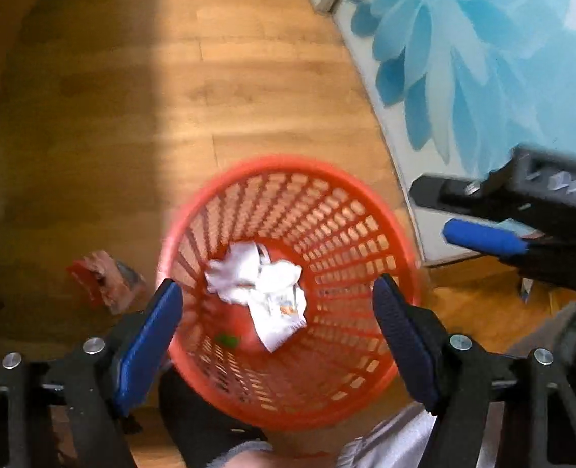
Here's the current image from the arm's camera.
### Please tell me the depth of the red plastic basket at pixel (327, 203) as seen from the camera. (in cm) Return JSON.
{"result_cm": 37.0}

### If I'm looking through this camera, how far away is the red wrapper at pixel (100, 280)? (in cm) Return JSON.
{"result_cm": 39.5}

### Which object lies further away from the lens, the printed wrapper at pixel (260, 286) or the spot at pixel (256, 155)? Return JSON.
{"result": "spot at pixel (256, 155)"}

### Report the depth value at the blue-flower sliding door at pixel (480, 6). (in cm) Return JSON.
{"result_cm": 34.1}

